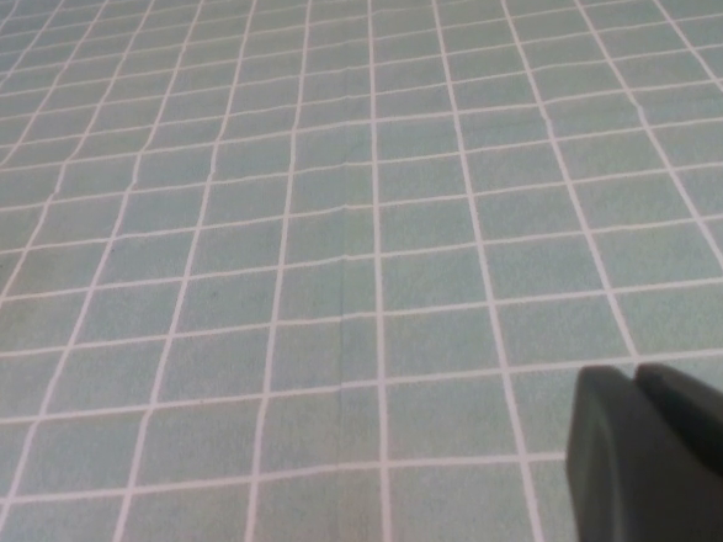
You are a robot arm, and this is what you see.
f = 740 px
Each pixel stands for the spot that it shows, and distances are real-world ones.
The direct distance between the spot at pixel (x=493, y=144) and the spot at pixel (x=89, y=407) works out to 10.4 in.
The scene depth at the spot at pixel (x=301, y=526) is 10.7 in.
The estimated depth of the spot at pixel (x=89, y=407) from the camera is 13.2 in.
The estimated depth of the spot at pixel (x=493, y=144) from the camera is 17.5 in.
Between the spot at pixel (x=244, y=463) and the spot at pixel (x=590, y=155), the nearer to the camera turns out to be the spot at pixel (x=244, y=463).
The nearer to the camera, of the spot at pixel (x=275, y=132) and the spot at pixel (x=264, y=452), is the spot at pixel (x=264, y=452).
